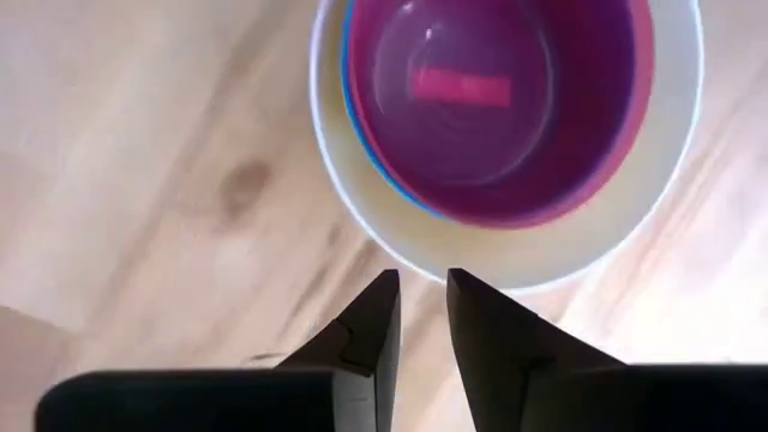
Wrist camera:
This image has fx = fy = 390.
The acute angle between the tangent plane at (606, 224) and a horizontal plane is 41 degrees.
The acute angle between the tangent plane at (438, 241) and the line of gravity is 55 degrees.
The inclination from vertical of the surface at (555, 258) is 47 degrees.
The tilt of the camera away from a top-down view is 15 degrees.
